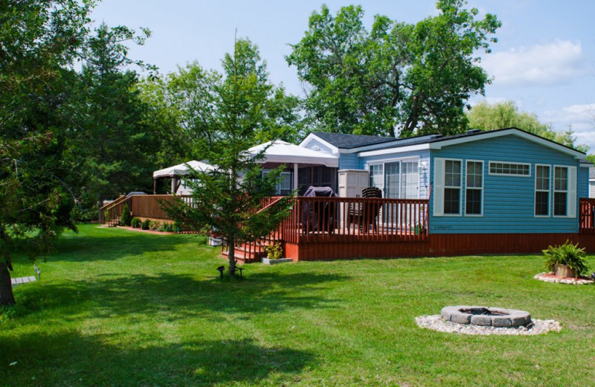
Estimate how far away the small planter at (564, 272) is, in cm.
922.7
